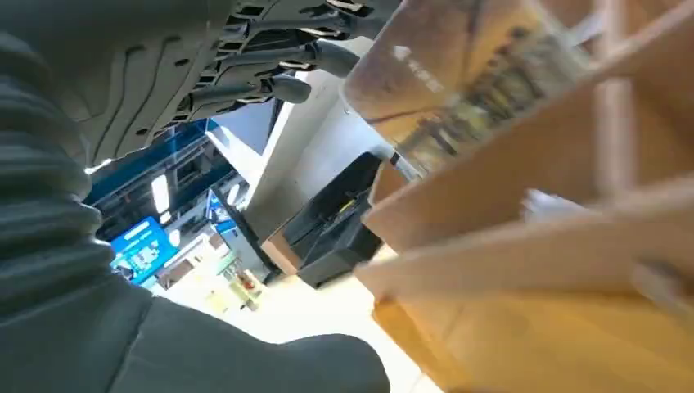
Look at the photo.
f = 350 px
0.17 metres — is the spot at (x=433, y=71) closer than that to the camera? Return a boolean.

True

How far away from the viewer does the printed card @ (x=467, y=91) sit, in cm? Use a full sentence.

The distance between the lens and the printed card @ (x=467, y=91) is 8.0 centimetres.

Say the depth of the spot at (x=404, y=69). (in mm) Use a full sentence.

Along the camera's viewing axis, the spot at (x=404, y=69) is 85 millimetres out.

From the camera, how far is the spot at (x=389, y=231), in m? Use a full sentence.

The camera is separated from the spot at (x=389, y=231) by 0.134 metres.

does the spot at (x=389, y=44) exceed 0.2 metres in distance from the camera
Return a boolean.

False

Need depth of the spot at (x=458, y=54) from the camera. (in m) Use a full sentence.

From where the picture was taken, the spot at (x=458, y=54) is about 0.075 metres away.

